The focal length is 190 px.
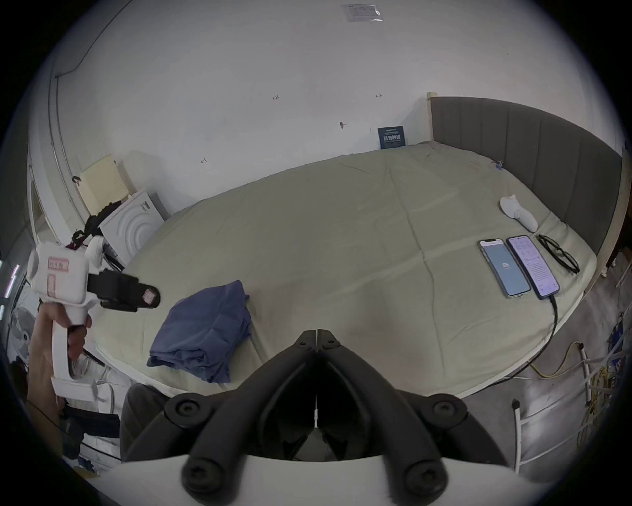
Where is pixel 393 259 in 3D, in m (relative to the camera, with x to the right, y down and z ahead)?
(0.144, 0.012, 0.331)

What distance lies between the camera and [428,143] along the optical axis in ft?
2.746

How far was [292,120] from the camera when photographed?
95.0 cm

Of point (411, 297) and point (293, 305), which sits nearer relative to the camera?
point (411, 297)

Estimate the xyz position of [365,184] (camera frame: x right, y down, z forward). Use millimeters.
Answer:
(168, -233, 591)

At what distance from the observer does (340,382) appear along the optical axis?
0.215 feet

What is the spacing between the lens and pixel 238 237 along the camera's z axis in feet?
1.810

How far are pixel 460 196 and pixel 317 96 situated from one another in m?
0.976

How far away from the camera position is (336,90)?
0.824m

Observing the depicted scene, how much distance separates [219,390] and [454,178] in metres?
0.810

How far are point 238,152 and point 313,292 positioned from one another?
1.176m

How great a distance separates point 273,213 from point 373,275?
0.414 metres

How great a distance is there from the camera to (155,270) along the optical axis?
57.5 cm

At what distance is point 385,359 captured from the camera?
0.211m

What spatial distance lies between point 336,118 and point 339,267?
1.032 m

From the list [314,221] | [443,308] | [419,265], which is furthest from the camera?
[314,221]

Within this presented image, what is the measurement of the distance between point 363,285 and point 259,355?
208 mm

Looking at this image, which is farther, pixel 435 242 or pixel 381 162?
pixel 381 162

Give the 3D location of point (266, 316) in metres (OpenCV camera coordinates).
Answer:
(-0.088, 0.111, 0.314)

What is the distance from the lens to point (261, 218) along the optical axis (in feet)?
1.978

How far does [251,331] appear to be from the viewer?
0.296 metres

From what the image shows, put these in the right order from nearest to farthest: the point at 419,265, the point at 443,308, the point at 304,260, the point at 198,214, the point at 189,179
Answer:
the point at 443,308, the point at 419,265, the point at 304,260, the point at 198,214, the point at 189,179

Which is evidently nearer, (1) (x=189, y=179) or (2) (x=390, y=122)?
(2) (x=390, y=122)
